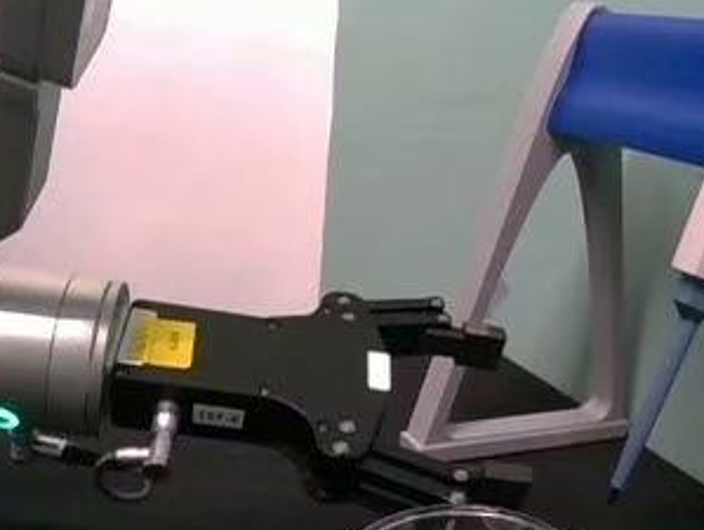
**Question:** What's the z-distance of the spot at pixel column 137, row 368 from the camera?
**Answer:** 318 mm.

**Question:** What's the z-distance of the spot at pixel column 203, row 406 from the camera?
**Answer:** 321 mm.

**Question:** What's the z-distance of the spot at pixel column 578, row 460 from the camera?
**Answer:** 573 mm.

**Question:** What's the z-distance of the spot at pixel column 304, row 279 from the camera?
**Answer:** 1109 mm.

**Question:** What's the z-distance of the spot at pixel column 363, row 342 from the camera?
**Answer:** 348 mm.

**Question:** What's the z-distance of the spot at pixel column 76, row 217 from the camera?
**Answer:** 1017 mm.

